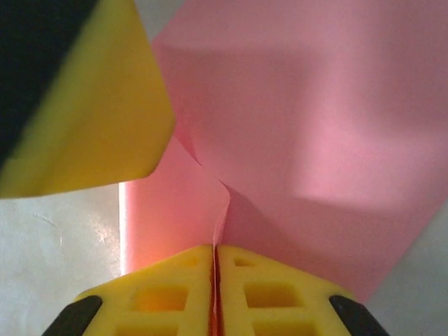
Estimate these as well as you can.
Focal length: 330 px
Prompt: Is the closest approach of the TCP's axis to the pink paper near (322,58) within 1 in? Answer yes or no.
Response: no

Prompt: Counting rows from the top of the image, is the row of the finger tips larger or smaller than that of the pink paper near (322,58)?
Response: larger

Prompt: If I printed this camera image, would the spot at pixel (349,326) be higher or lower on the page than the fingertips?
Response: lower

